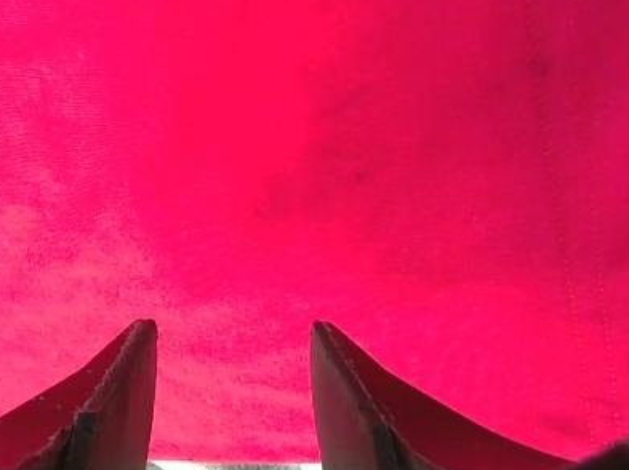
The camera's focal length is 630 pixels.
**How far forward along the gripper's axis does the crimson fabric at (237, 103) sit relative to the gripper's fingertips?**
3.9 cm.

